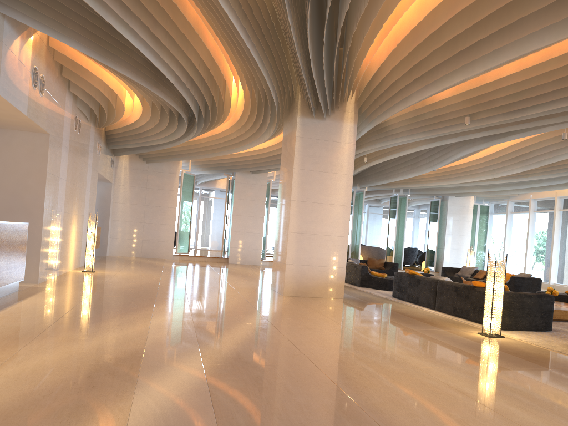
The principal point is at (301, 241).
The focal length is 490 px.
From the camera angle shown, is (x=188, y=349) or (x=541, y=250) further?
(x=541, y=250)

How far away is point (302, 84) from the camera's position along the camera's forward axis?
8.33m

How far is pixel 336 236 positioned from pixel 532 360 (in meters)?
5.05

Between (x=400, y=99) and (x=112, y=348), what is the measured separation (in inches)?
240

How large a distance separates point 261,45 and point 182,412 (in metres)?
5.26

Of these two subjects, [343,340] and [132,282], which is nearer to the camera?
[343,340]

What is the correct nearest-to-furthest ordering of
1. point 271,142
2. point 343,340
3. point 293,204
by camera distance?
point 343,340
point 293,204
point 271,142

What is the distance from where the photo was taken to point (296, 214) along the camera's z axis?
9641 millimetres

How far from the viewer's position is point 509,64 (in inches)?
300

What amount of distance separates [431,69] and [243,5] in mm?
3093

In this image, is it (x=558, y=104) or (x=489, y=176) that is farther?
(x=489, y=176)

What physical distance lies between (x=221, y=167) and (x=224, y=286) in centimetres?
940

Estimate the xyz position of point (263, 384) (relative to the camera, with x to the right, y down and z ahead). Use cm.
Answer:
(-29, 109, 374)

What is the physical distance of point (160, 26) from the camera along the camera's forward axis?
21.8 ft

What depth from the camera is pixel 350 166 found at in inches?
390

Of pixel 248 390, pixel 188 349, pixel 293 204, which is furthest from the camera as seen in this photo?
pixel 293 204

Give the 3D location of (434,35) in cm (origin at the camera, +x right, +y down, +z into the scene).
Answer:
(176, -273, 652)

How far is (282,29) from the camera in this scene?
269 inches

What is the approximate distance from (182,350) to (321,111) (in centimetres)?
643

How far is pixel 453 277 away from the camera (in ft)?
53.2

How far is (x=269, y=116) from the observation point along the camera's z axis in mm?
10602

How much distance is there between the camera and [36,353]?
4091mm

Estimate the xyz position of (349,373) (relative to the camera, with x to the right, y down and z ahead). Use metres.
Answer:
(0.42, 1.14, 4.24)
